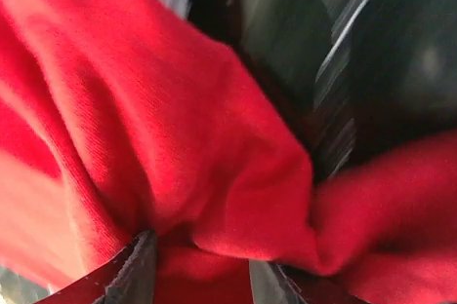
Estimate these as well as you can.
To center the gripper on the red cloth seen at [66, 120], go left or right?
Left
How far in front of the tool tip does the red cloth sit along the gripper's axis, ignoring sideways offset? Report lengths in meters.
0.009 m
